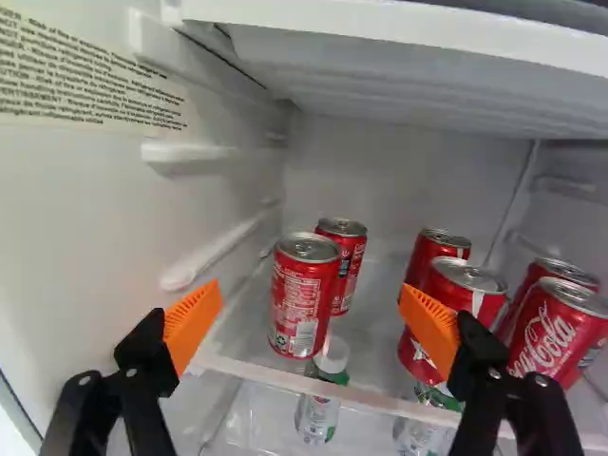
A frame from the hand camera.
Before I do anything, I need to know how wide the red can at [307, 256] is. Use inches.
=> Just about 1.9 inches.
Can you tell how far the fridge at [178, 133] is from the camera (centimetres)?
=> That's 14.2 centimetres.
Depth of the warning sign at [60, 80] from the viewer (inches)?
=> The warning sign at [60, 80] sits about 3.1 inches away.
